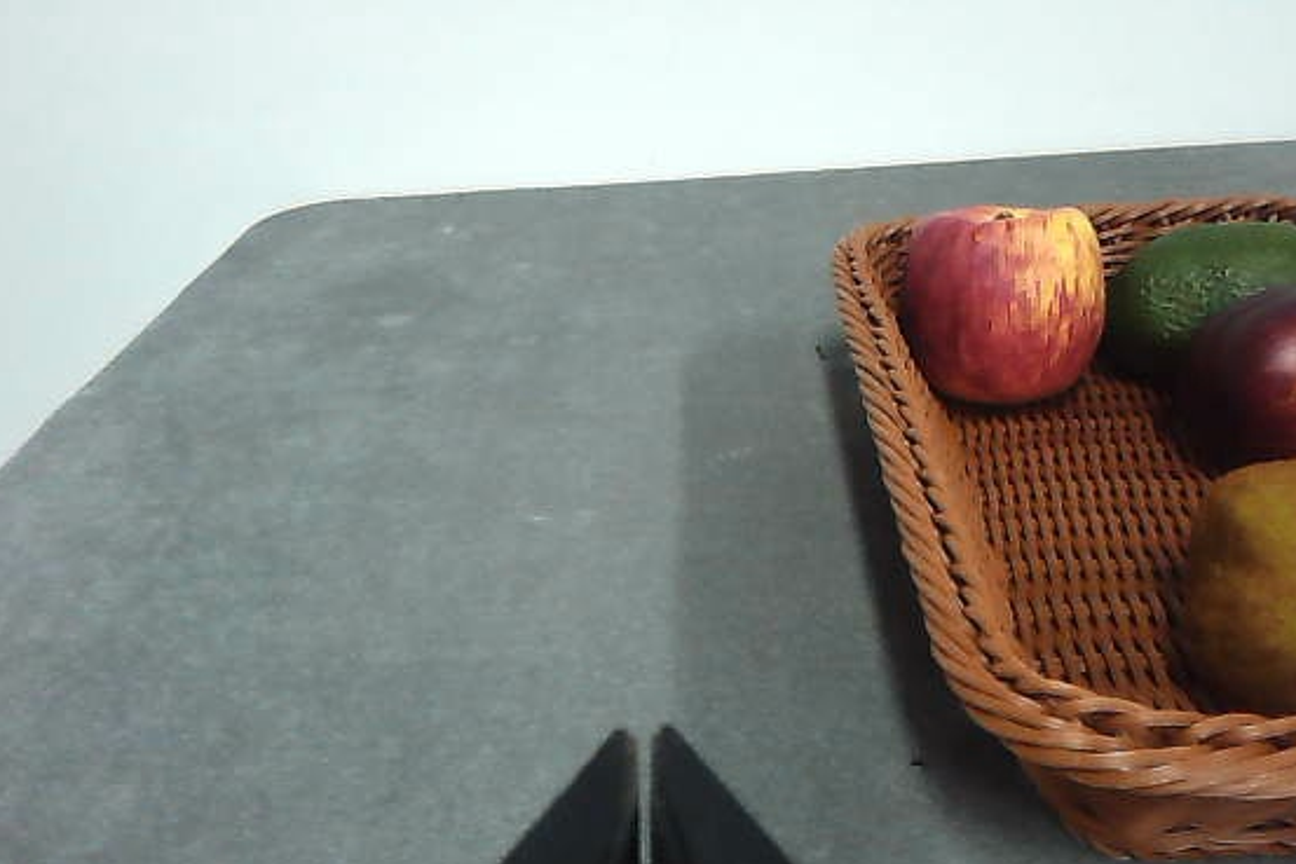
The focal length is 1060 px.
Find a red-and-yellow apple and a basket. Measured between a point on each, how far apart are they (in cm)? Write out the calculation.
Red-and-yellow apple: at (1006, 291), depth ≈ 35.8 cm
Basket: at (1041, 513), depth ≈ 33.9 cm
Gap in the image plane ≈ 7.5 cm
Depth gap = 35.8 − 33.9 = 1.9 cm
Straight-line distance = √(gap in the image plane² + depth gap²) = √(7.5² + 1.9²) = 7.7 cm
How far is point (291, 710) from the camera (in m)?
0.30
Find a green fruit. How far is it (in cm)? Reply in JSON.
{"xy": [1194, 270], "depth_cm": 37.4}
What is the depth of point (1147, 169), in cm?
65.7
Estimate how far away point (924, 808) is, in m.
0.26
